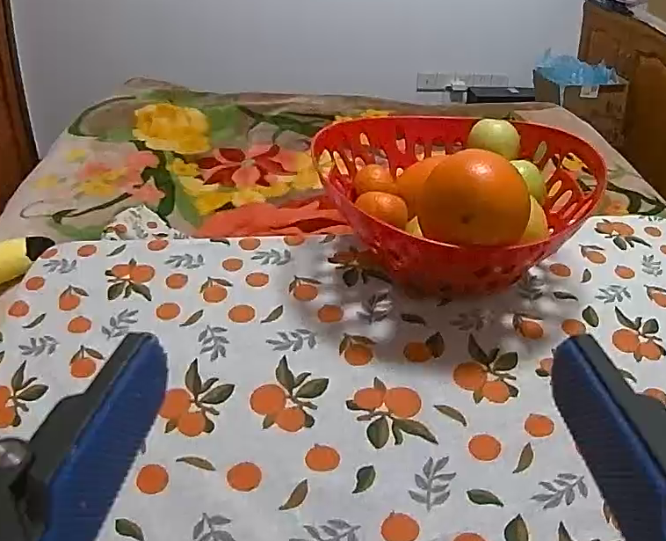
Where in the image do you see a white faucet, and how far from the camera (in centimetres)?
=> I can't find the white faucet in this picture.
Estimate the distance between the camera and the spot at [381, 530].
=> 27.7 cm
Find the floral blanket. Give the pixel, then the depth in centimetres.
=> [207, 154], 125.8 cm
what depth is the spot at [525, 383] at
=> 36.0 cm
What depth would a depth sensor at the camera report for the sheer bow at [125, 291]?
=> I can't spot any sheer bow.
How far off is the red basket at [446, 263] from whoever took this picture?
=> 36.5 cm
